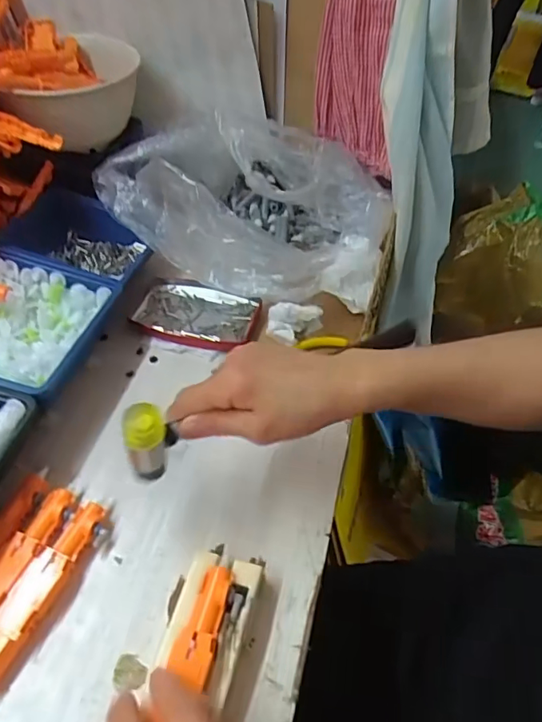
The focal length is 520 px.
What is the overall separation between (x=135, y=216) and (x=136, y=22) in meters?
0.230

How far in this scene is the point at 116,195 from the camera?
0.541m

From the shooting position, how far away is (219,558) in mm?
340

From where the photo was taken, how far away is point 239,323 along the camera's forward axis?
1.704ft

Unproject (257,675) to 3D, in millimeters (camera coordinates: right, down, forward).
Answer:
(-8, 190, 314)

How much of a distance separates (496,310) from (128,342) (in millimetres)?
637

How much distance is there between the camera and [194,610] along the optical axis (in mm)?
313

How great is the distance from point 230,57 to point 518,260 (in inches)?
21.88

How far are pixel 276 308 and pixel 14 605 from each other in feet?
1.033

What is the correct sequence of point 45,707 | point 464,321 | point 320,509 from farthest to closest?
point 464,321 > point 320,509 > point 45,707

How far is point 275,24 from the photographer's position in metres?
0.581

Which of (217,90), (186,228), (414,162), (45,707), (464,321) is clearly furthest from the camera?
(464,321)

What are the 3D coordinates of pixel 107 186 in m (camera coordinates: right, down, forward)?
(-0.175, -0.187, 0.557)

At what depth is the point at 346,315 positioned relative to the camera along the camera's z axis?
0.519m

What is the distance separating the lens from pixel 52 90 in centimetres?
51.1

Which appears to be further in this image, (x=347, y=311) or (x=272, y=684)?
(x=347, y=311)

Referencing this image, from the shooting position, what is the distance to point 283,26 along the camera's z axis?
1.981ft

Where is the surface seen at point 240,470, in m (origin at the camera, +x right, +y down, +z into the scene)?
(-0.024, 0.085, 0.407)

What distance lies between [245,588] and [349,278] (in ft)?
0.982

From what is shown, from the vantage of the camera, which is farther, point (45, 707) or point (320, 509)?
point (320, 509)

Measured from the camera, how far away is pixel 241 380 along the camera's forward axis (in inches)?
12.31

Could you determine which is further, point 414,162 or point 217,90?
point 217,90

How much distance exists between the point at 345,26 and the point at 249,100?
5.33 inches
